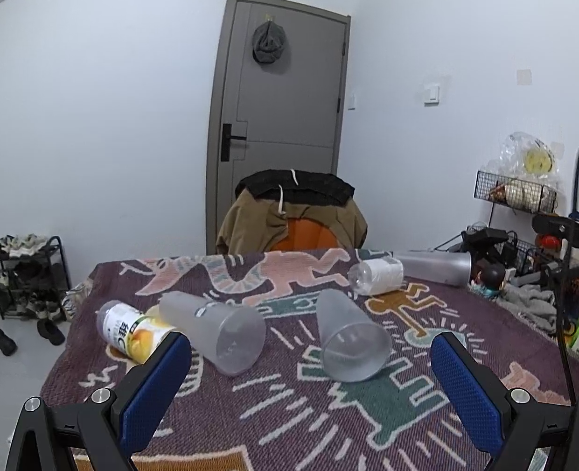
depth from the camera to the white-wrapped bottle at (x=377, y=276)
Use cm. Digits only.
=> 50.6
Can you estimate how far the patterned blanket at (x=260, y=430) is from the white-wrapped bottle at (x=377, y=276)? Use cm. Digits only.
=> 35.0
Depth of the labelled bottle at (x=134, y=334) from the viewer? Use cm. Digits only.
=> 28.6
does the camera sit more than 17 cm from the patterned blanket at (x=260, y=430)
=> yes
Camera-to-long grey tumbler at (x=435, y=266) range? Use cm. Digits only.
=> 58.4
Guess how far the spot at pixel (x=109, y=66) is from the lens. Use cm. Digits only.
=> 124.5
